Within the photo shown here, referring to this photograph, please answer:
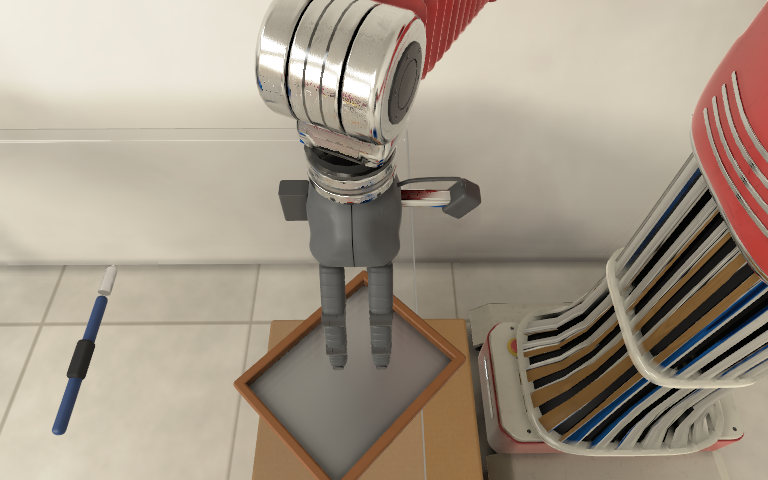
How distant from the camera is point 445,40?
1.112 feet

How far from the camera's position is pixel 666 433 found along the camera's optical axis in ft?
3.461

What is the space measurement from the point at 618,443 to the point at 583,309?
0.919ft

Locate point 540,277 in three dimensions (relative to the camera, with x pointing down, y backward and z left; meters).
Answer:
(0.115, -1.576, -0.481)

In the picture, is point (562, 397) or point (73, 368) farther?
point (562, 397)

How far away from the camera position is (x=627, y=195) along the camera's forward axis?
1.338 metres

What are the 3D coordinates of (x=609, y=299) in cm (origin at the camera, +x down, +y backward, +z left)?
(10.8, -93.4, -41.1)

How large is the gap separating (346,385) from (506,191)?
838 mm

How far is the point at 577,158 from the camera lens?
122.0 cm

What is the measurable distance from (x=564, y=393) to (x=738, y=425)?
390 millimetres

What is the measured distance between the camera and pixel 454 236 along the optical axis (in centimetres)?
148.5

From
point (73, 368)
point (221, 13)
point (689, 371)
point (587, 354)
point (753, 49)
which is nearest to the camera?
point (753, 49)

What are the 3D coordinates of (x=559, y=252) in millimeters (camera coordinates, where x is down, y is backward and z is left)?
(38, -1563, -535)

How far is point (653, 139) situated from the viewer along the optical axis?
1.171 meters

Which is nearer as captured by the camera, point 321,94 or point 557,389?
point 321,94

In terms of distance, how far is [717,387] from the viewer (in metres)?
0.821

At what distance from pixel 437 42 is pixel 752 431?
149.0 cm

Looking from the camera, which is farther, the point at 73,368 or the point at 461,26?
the point at 73,368

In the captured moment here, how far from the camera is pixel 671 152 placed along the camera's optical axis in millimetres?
1207

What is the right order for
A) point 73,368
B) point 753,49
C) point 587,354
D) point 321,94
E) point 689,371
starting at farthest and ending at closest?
point 587,354
point 689,371
point 73,368
point 753,49
point 321,94

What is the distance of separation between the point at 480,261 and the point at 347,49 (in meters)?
1.405

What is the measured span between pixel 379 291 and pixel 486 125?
832 millimetres

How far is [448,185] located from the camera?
1.296m
